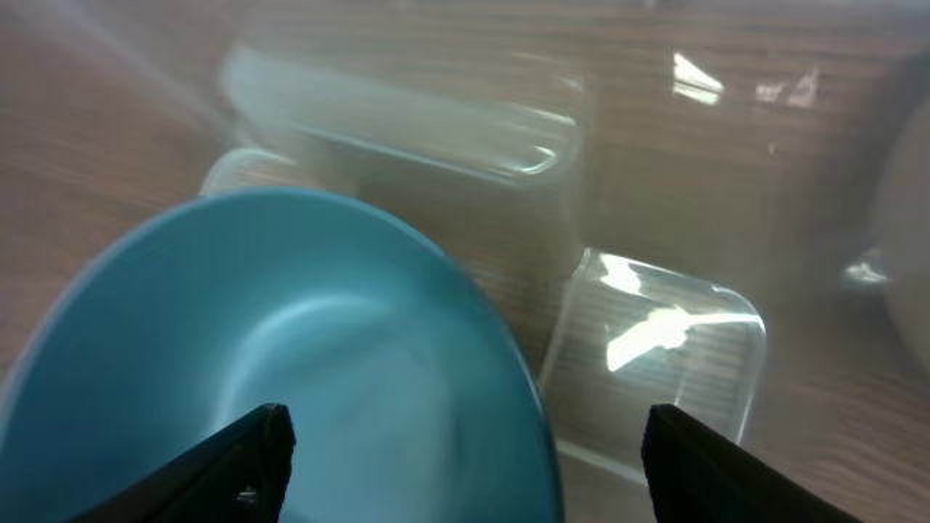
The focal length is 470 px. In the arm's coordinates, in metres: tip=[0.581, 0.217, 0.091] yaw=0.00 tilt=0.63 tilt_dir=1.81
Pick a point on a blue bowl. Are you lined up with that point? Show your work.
Blue bowl: at (243, 256)
Spot straight below the gripper: (502, 392)
Offset right in the image ≈ -0.080 m
Offset up in the image ≈ 0.046 m
Image right, in the arm's axes = (cos(yaw), sin(yaw)) = (cos(0.00), sin(0.00)) = (1.000, 0.000)
Image up, in the arm's axes = (-sin(yaw), cos(yaw)) = (0.000, 1.000)
Move = offset right × image right + offset up × image up = -0.080 × (1.000, 0.000) + 0.046 × (0.000, 1.000) = (-0.080, 0.046) m
New position = tip + move = (0.581, 0.217) + (-0.080, 0.046) = (0.501, 0.263) m
Distance to move = √((-0.080)² + 0.046²) = 0.092 m
Lined up (within 0.02 m)? 0.092 ≥ 0.02, so no
